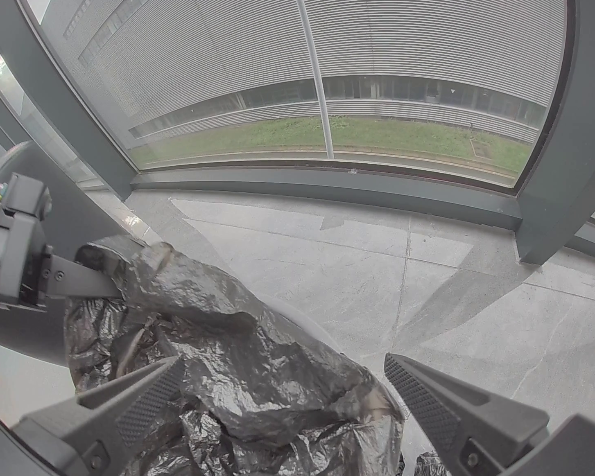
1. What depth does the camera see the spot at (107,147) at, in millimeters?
about 673 millimeters
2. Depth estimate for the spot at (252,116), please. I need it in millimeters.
about 499 millimeters
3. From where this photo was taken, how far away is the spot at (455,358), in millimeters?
about 271 millimeters
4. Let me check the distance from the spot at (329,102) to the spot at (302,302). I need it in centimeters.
about 41.9 centimeters
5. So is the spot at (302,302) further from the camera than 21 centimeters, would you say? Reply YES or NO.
YES
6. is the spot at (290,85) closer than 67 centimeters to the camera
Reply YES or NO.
YES
